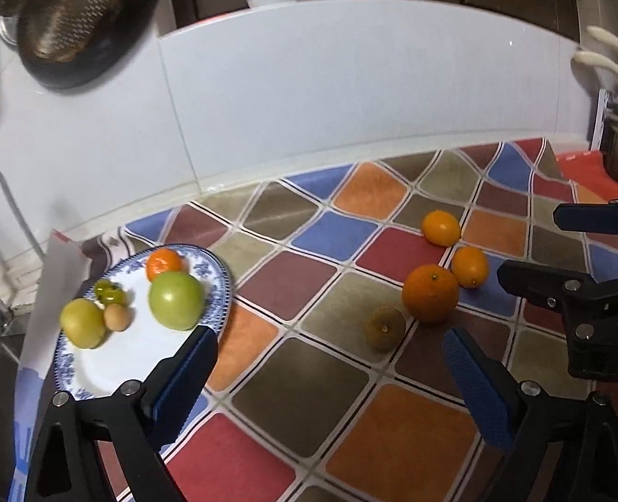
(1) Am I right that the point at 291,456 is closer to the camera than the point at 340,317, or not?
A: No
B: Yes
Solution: B
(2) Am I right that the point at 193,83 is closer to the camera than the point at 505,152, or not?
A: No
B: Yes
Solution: B
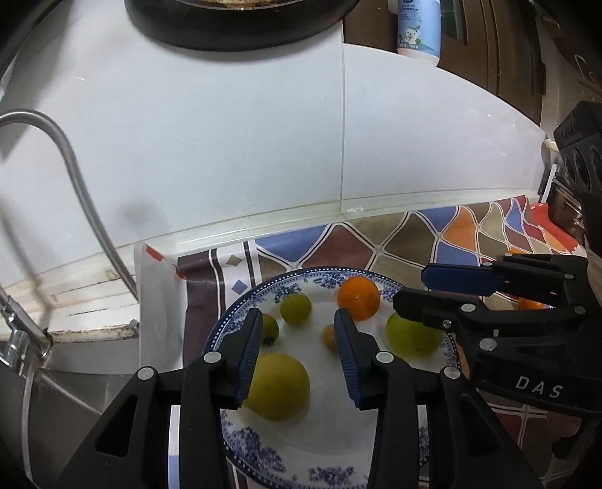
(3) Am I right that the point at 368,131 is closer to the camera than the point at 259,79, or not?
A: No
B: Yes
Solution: A
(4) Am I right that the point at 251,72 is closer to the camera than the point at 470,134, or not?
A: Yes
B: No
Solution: A
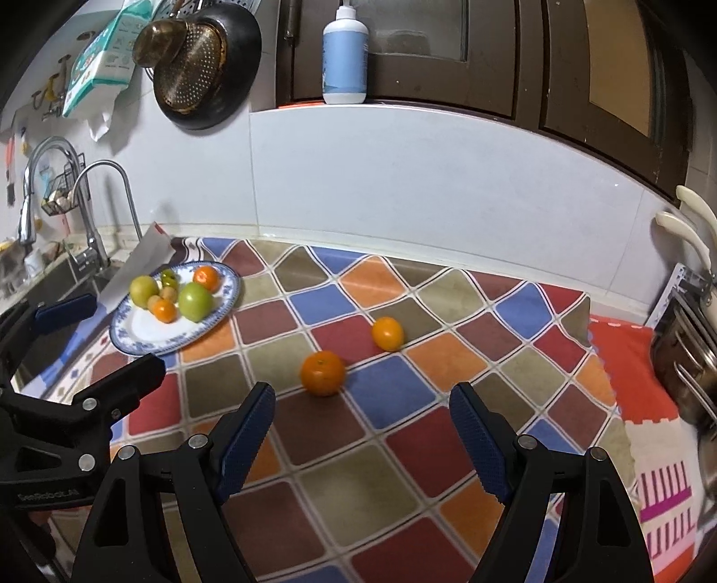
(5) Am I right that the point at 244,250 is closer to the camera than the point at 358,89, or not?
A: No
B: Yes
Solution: A
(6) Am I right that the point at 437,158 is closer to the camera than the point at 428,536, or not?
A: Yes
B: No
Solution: B
